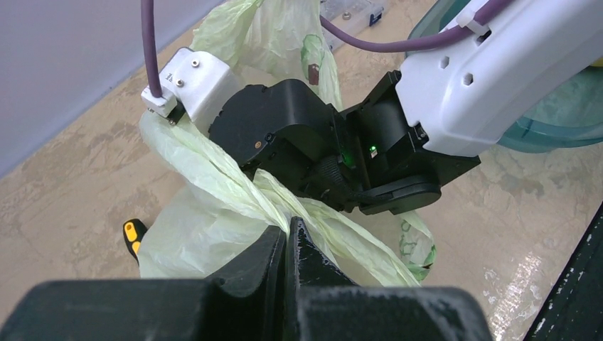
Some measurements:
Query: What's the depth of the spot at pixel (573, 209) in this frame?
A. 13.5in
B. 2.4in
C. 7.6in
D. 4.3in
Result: A. 13.5in
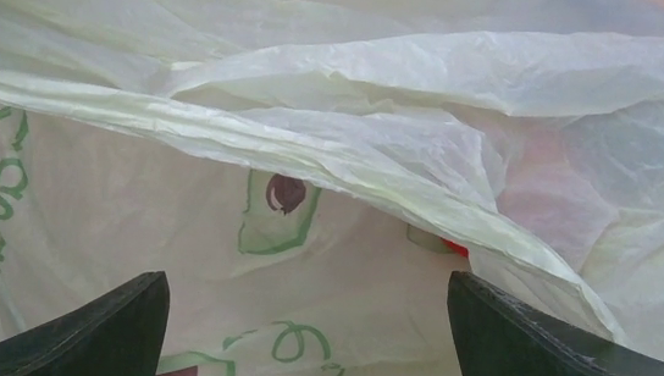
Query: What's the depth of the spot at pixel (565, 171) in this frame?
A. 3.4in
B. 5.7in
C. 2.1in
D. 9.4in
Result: D. 9.4in
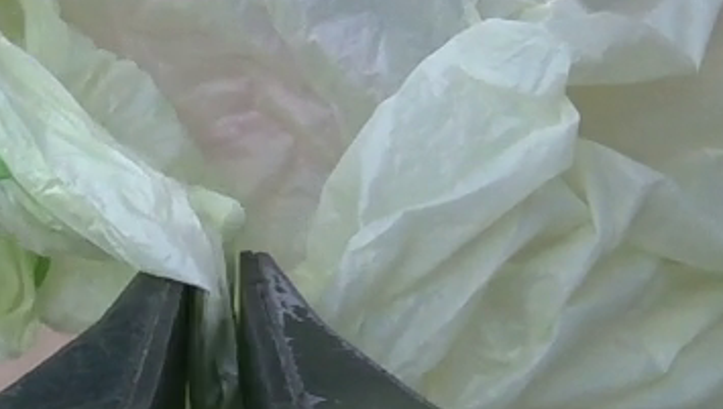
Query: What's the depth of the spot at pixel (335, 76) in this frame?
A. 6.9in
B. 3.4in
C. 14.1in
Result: A. 6.9in
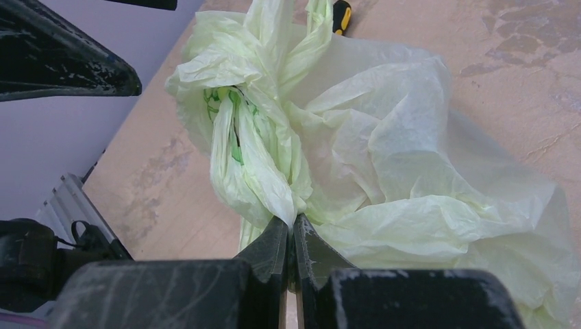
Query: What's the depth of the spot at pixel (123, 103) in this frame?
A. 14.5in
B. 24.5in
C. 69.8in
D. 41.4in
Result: B. 24.5in
